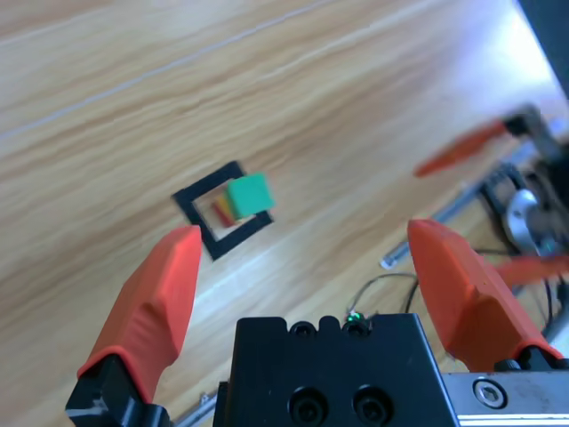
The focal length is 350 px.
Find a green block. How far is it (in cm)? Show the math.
Position in the image: (250, 196)
Opposite edges: (229, 202), (269, 188)
Size in the image = √((269 − 229)² + (202 − 188)²) = 42 px
True size ≈ 4.7 cm
Depth = focal length × true size / size in the image = 350 × 4.7 / 42 = 39.2 cm
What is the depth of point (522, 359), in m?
0.08
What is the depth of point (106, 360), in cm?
7.7
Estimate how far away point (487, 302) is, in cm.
9.2
